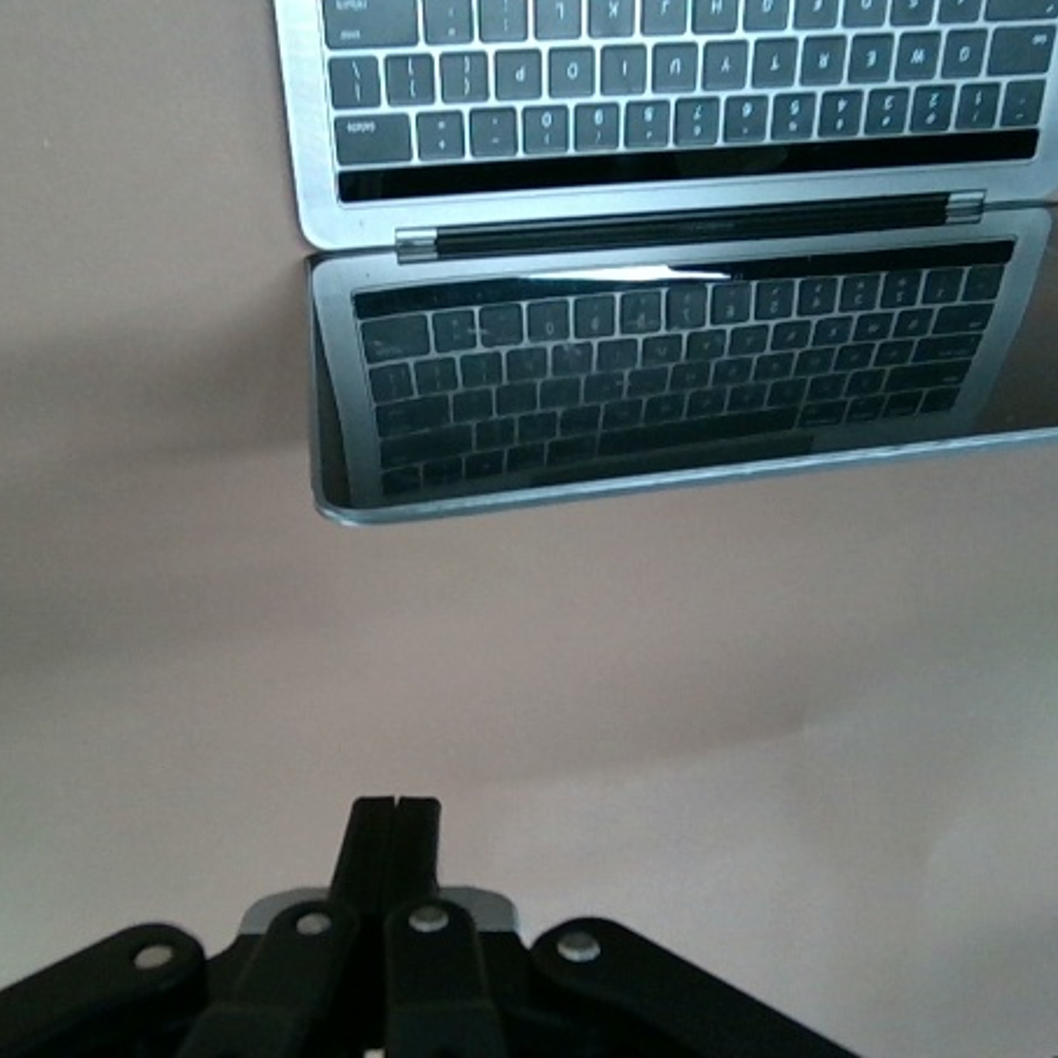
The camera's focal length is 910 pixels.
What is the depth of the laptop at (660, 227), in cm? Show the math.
Real size ~ 27.1 cm
Endpoints: (302, 227), (1049, 227)
Size in the image = 1049 - 302 = 747 px
Depth = focal length * real size / size in the image = 910 * 27.1 / 747 = 33.0 cm
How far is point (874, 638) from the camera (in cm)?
44.7
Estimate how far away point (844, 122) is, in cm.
33.7
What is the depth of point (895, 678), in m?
0.460
